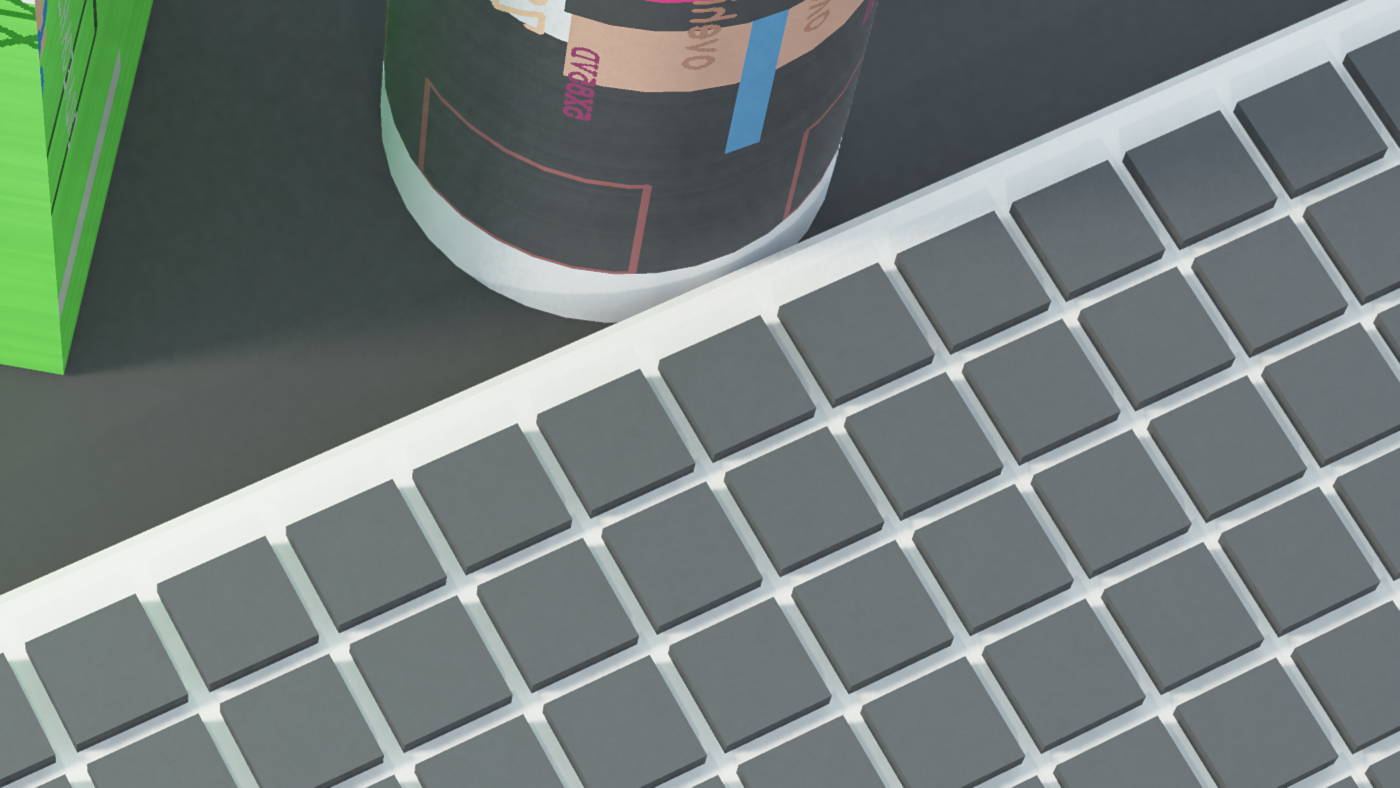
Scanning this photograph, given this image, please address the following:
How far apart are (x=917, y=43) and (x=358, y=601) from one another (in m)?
0.130

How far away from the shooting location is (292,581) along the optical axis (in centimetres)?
57.0

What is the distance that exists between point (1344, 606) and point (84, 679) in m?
0.171

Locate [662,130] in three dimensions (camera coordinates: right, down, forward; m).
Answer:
(-0.005, -0.034, 0.558)

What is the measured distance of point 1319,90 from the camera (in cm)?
61.7

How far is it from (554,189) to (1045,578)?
85 mm

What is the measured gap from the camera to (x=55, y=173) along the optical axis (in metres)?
0.550

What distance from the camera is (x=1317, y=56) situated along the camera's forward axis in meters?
0.623

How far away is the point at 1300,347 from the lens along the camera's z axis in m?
0.601

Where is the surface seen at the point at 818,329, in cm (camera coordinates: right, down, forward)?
(1.6, -0.9, 59.1)

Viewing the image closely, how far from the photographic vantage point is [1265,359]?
0.600 m

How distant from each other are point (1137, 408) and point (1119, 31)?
0.072 metres

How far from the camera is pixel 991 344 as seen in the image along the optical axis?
23.49 inches

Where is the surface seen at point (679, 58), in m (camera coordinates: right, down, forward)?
(-0.003, -0.043, 0.542)

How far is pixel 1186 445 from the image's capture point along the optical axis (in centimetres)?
58.9

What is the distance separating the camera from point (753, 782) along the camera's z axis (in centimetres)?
56.1

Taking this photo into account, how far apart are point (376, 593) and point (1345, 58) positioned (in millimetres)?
165

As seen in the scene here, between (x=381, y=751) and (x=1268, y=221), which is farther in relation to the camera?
(x=1268, y=221)

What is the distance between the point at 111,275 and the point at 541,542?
7.7 centimetres
